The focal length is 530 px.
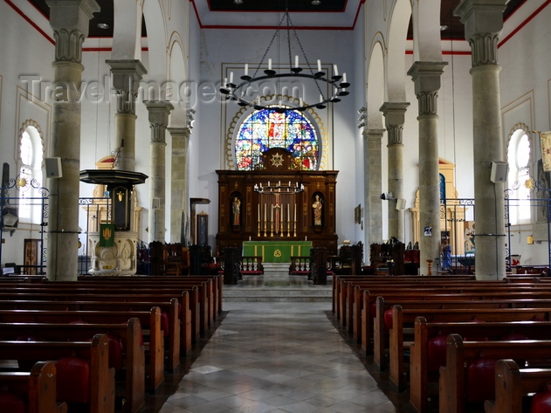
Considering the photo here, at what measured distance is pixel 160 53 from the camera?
1552cm

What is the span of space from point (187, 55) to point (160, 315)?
15905 millimetres

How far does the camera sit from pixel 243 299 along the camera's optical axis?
12147mm

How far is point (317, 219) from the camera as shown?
72.8ft

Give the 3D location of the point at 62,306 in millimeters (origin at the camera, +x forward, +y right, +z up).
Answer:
(4882, -1948, -910)

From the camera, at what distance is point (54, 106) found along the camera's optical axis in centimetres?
857

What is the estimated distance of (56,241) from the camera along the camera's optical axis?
8.42 meters

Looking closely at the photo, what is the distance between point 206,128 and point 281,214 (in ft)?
15.9

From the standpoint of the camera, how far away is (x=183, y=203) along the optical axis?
18.4 metres

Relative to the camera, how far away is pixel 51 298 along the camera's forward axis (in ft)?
18.3

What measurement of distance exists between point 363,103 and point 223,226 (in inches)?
291

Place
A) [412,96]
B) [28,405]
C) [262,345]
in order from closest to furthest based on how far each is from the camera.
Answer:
[28,405], [262,345], [412,96]

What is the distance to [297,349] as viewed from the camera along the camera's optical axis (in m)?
6.41

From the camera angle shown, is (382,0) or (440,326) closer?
(440,326)

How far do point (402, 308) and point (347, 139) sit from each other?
1835 cm

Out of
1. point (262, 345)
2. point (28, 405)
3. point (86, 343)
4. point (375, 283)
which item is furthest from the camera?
point (375, 283)

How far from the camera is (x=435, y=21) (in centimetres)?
1209

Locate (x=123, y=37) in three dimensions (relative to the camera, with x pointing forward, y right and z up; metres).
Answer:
(12.19, -3.47, 3.87)

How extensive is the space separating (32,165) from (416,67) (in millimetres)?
13306

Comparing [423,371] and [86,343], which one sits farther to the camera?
[423,371]

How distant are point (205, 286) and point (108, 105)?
1589 centimetres

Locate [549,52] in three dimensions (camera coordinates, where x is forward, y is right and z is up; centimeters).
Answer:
(1693, 867, 486)
